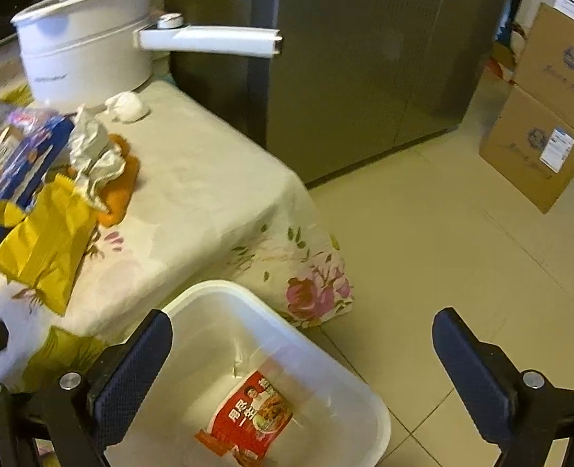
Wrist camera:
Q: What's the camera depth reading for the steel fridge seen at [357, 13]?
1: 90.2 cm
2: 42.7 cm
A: 2
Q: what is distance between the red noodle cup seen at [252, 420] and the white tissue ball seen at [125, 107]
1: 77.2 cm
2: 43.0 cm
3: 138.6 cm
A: 2
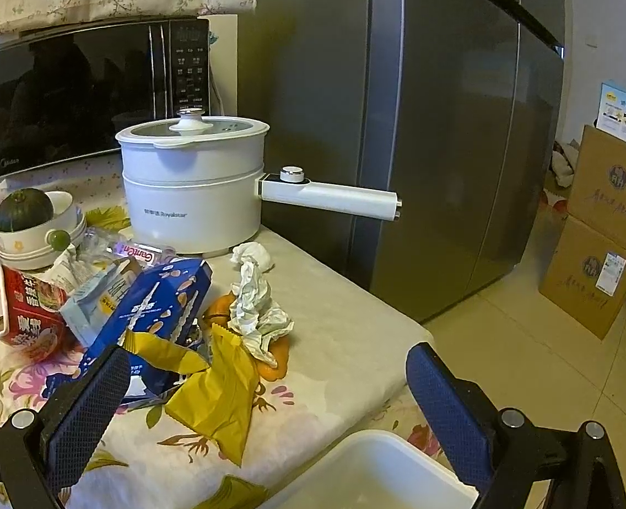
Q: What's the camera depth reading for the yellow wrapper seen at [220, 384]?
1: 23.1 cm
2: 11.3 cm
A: 1
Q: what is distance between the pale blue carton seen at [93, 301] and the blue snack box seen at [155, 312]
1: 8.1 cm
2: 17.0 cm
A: 1
